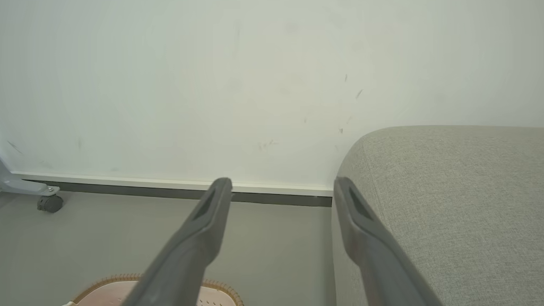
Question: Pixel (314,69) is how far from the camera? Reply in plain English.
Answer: It's roughly 579mm from the lens.

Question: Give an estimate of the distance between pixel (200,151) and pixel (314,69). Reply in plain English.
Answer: They're about 382mm apart.

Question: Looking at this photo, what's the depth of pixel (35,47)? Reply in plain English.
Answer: Around 675mm.

